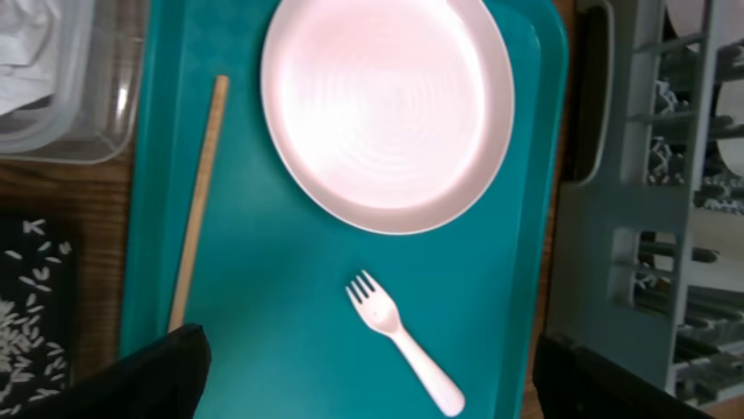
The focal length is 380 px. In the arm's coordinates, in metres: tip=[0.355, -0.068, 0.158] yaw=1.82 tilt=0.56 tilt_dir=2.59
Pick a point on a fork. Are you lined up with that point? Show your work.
Fork: pixel (373, 303)
Where the gripper would land: (267, 243)
Offset right in the image ≈ 0.073 m
Offset up in the image ≈ -0.046 m
Image right, in the arm's axes = (cos(yaw), sin(yaw)) = (cos(1.82), sin(1.82)) = (-0.247, 0.969)
Image up, in the arm's axes = (-sin(yaw), cos(yaw)) = (-0.969, -0.247)
Move = offset right · image right + offset up · image up = 0.073 · (-0.247, 0.969) + (-0.046) · (-0.969, -0.247) = (0.027, 0.082) m
Target = tip + move = (0.355, -0.068) + (0.027, 0.082) = (0.382, 0.014) m
Length of the move = √(0.027² + 0.082²) = 0.086 m
Lined up (within 0.02 m)? 0.086 ≥ 0.02, so no
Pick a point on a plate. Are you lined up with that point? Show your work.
Plate: pixel (388, 82)
Where the gripper would land: (267, 243)
Offset right in the image ≈ 0.082 m
Offset up in the image ≈ 0.110 m
Image right, in the arm's axes = (cos(yaw), sin(yaw)) = (cos(1.82), sin(1.82)) = (-0.247, 0.969)
Image up, in the arm's axes = (-sin(yaw), cos(yaw)) = (-0.969, -0.247)
Move = offset right · image right + offset up · image up = 0.082 · (-0.247, 0.969) + 0.110 · (-0.969, -0.247) = (-0.127, 0.052) m
Target = tip + move = (0.355, -0.068) + (-0.127, 0.052) = (0.228, -0.016) m
Length of the move = √((-0.127)² + 0.052²) = 0.137 m
Lined up (within 0.02 m)? 0.137 ≥ 0.02, so no
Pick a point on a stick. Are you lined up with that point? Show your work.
Stick: pixel (223, 82)
Where the gripper would land: (267, 243)
Offset right in the image ≈ -0.026 m
Offset up in the image ≈ 0.098 m
Image right, in the arm's axes = (cos(yaw), sin(yaw)) = (cos(1.82), sin(1.82)) = (-0.247, 0.969)
Image up, in the arm's axes = (-sin(yaw), cos(yaw)) = (-0.969, -0.247)
Move = offset right · image right + offset up · image up = -0.026 · (-0.247, 0.969) + 0.098 · (-0.969, -0.247) = (-0.089, -0.049) m
Target = tip + move = (0.355, -0.068) + (-0.089, -0.049) = (0.266, -0.117) m
Length of the move = √((-0.089)² + (-0.049)²) = 0.102 m
Lined up (within 0.02 m)? 0.102 ≥ 0.02, so no
